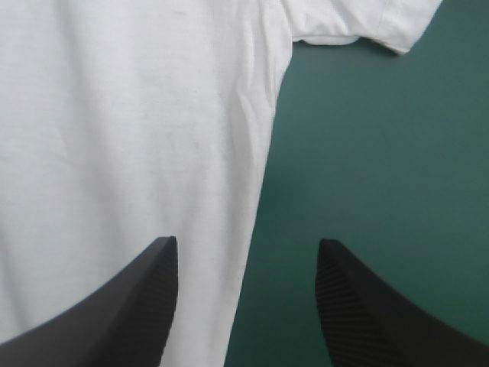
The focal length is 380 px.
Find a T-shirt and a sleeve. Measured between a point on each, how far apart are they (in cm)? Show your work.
T-shirt: at (138, 105), depth ≈ 18.7 cm
Sleeve: at (394, 23), depth ≈ 19.8 cm
Gap in the image plane ≈ 13.8 cm
Depth gap = 19.8 − 18.7 = 1.1 cm
Straight-line distance = √(gap in the image plane² + depth gap²) = √(13.8² + 1.1²) = 13.8 cm
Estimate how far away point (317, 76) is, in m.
0.198
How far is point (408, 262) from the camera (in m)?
0.212
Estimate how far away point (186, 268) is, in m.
0.196
